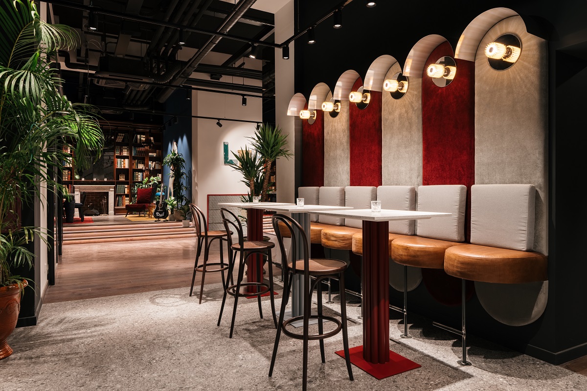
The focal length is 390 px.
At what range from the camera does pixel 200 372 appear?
2459 mm

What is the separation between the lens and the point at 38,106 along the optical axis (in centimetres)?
295

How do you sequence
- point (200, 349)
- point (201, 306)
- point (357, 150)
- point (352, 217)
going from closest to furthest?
point (352, 217) < point (200, 349) < point (201, 306) < point (357, 150)

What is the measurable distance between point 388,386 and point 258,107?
10.0 meters

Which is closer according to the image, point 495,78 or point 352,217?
point 352,217

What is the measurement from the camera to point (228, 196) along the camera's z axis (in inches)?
428

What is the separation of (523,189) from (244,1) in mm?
3822

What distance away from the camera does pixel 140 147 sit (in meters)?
15.1

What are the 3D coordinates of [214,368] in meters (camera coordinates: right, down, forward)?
(-0.51, 1.11, 2.52)

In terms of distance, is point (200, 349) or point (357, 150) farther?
point (357, 150)

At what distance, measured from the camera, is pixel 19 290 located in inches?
111

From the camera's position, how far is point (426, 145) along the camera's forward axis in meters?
3.78

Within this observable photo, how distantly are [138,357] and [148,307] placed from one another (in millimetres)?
1252

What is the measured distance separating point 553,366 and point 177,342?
8.59 ft

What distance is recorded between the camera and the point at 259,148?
5.73 m

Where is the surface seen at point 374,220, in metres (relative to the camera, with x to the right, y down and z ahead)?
(0.46, 0.14, 2.20)

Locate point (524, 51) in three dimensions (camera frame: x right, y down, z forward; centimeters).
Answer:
(170, -106, 288)

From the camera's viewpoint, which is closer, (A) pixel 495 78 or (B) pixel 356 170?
(A) pixel 495 78

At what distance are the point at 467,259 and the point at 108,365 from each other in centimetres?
247

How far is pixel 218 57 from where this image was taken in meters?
9.73

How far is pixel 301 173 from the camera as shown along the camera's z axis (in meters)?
5.91

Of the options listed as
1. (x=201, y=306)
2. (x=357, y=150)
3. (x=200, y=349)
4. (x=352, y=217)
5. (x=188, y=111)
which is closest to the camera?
(x=352, y=217)

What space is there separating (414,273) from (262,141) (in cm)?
292
